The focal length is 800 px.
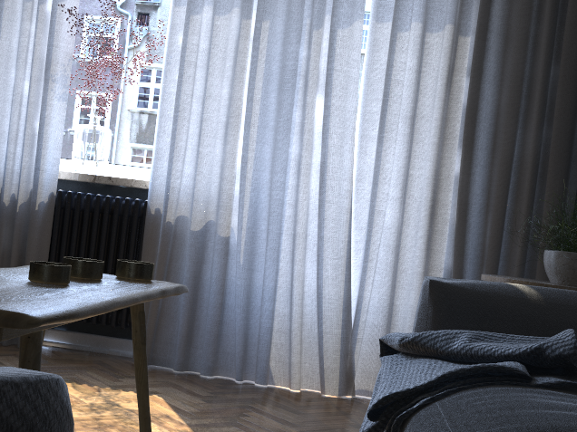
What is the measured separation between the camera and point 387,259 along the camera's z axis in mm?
3502

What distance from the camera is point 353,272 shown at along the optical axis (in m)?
3.51

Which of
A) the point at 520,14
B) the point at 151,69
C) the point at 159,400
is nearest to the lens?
the point at 159,400

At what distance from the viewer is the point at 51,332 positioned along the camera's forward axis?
3.78 metres

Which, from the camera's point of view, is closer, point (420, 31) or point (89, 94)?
point (420, 31)

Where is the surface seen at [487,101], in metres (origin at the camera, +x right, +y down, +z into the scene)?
(0.83, -0.48, 3.46)

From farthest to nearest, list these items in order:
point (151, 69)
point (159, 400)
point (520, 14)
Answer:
point (151, 69) > point (520, 14) > point (159, 400)

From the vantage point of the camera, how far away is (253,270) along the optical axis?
3.52 metres

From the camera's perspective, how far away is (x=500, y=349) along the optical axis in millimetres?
1789

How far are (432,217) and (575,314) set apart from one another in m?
1.25

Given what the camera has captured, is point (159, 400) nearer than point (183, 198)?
Yes

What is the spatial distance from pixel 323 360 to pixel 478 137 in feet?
3.76

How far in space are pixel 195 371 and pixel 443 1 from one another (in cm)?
192

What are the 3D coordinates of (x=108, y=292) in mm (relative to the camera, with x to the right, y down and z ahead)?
(-268, 115, 1182)

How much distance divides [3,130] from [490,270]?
89.0 inches

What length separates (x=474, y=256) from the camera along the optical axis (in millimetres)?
3467

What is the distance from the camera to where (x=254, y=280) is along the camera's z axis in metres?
3.52

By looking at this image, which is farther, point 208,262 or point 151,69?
point 151,69

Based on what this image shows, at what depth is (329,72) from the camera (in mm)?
3483

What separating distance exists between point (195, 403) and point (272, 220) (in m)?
0.90

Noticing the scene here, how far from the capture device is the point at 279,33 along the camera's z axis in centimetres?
357

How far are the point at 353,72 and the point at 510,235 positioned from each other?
3.16 ft

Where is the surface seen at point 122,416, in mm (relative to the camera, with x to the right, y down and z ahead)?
(-548, 664, 2616)
